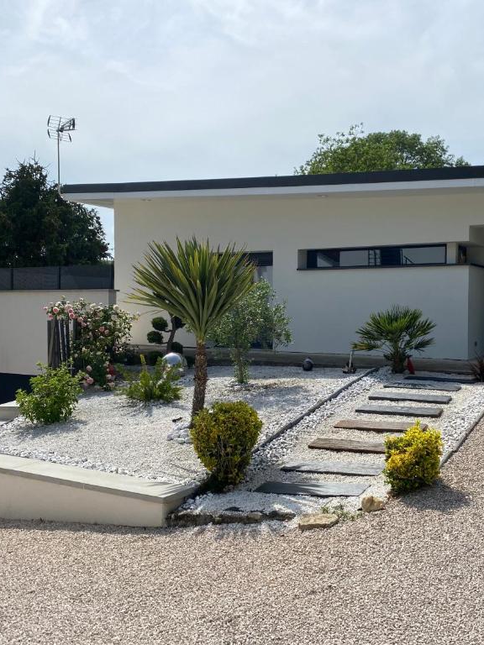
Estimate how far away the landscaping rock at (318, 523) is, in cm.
529.7
